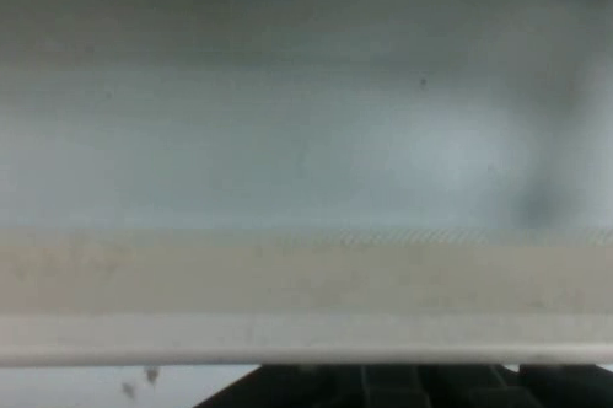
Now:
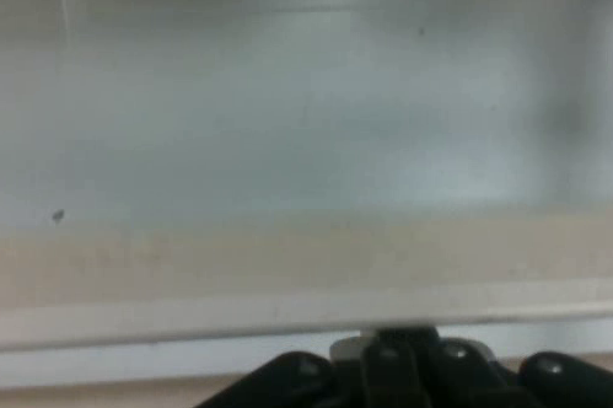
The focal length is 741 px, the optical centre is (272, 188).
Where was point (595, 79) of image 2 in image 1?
[593, 144]
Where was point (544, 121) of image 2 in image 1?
[538, 185]
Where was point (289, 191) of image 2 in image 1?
[275, 242]
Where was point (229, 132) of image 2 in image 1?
[218, 176]
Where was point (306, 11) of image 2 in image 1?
[305, 54]
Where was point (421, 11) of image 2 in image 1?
[423, 62]
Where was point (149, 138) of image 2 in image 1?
[137, 178]
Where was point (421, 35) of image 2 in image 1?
[421, 87]
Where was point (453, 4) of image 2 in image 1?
[456, 56]
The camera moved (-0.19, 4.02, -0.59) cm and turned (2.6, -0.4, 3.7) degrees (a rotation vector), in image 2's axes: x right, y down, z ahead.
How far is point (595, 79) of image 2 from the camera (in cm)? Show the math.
Same point in image 1: (593, 144)
Lens distortion: small
Without the rotation = (593, 144) rotated by (-2.6, 0.4, -3.7) degrees = (596, 157)
Shift in y = 157 - 79 = 78 px
Pixels from centre = 157 - 188 = -31 px
Depth = (focal length * move down - pixels from centre * move ahead) / shift = (741 * 4.02 - (-31) * (-0.59)) / 78 = (2978.82 - 18.29) / 78 = 2960.53 / 78 = 38.0 cm
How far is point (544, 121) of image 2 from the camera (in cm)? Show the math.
Same point in image 1: (538, 185)
Lens distortion: small
Without the rotation = (538, 185) rotated by (-2.6, 0.4, -3.7) degrees = (544, 201)
Shift in y = 201 - 121 = 80 px
Pixels from centre = 201 - 188 = 13 px
Depth = (focal length * move down - pixels from centre * move ahead) / shift = (741 * 4.02 - 13 * (-0.59)) / 80 = (2978.82 - (-7.67)) / 80 = 2986.49 / 80 = 37.3 cm
